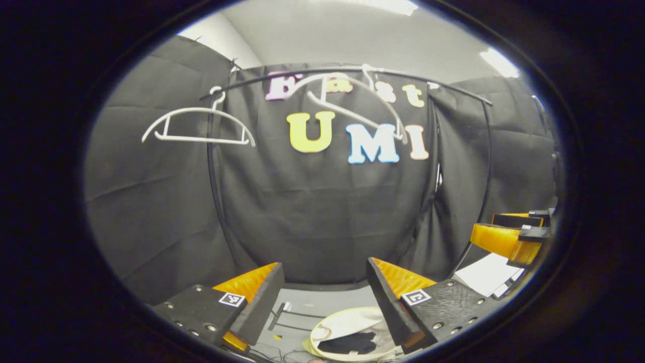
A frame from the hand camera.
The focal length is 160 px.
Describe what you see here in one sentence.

Between the two jaws of a gripper, a black curtain with colourful letters on it hangs behind a dark rail holding white hangers, with a light-coloured round container below.

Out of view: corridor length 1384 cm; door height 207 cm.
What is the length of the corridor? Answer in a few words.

1384 cm

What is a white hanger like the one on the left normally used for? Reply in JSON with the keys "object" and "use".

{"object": "hanger", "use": "hanging up clothes"}

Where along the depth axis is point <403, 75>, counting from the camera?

Approx. 28.4 centimetres

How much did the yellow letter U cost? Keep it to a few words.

Can't tell from the photo.

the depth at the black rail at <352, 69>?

Approx. 29.1 centimetres

